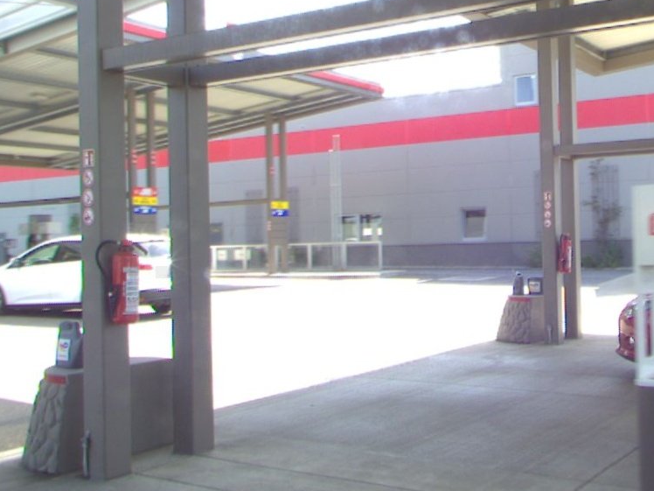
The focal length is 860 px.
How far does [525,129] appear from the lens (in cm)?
3269

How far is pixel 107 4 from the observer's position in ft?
18.2

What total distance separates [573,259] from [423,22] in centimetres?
794

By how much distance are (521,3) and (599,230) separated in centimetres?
2855

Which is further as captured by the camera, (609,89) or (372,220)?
(372,220)

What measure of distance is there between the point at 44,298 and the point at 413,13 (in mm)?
14076

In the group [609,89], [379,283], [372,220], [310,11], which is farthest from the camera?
[372,220]

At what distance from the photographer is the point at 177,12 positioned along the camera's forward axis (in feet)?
20.2

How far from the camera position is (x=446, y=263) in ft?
115

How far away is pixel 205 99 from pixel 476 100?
29059 millimetres

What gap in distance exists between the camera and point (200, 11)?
619 centimetres

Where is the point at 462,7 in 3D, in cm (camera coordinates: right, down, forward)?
(65, -108, 399)

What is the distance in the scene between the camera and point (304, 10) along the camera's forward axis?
4.51 meters

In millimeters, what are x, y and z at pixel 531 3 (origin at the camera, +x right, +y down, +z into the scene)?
(942, -1075, 3829)

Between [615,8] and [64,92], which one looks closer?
[615,8]

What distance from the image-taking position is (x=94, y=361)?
559cm

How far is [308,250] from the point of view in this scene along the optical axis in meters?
39.5

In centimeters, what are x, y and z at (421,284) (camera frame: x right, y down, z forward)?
(278, 110, 2462)

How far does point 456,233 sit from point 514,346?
2381 centimetres

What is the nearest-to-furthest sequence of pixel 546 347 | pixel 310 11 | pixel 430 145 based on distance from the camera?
pixel 310 11
pixel 546 347
pixel 430 145

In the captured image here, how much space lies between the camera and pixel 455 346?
447 inches

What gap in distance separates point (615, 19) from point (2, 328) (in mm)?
12894

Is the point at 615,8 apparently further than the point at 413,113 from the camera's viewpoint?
No
